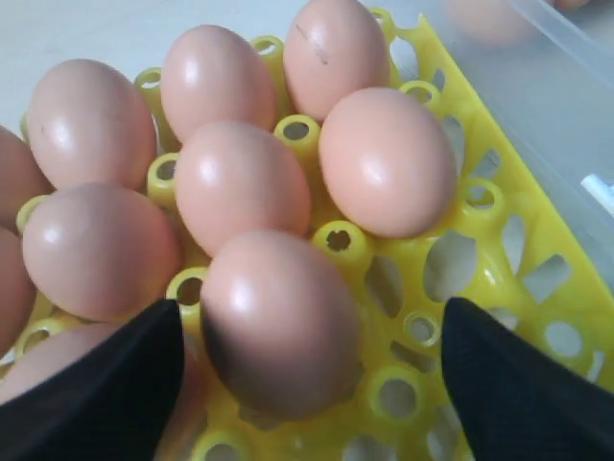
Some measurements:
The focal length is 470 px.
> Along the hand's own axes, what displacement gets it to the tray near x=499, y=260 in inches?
You'd move 2.4 in right, 0.1 in up and 1.4 in forward.
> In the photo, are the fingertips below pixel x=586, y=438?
No.
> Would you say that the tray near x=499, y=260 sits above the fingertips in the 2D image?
Yes.
